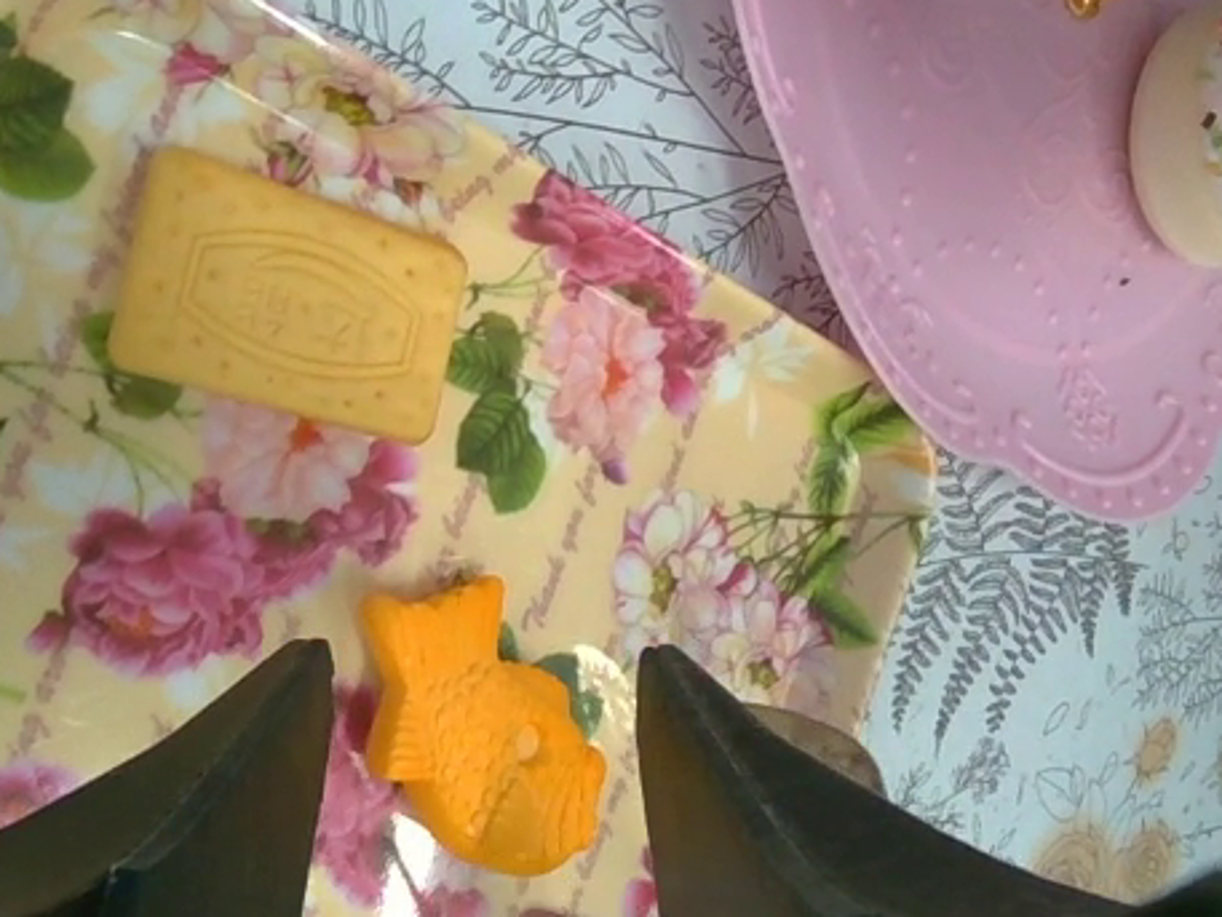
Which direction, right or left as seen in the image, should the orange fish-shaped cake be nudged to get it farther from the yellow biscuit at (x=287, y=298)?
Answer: right
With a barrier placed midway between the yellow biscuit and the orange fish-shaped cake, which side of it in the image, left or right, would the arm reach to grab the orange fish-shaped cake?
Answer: right
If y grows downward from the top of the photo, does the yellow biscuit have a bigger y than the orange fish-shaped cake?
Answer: no
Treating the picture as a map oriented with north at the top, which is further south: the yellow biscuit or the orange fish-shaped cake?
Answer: the orange fish-shaped cake
